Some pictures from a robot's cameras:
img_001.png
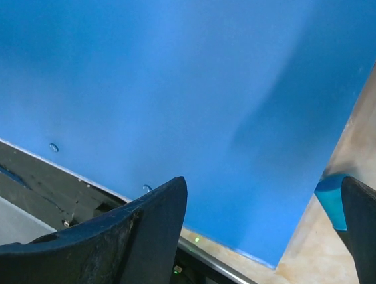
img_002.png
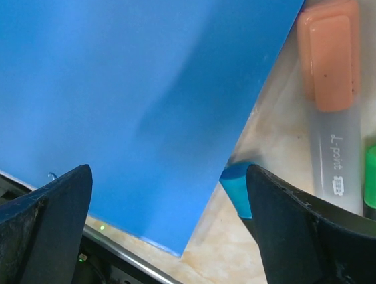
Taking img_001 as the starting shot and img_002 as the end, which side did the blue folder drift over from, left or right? right
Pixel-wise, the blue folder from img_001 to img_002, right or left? left
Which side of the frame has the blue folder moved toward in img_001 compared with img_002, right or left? right
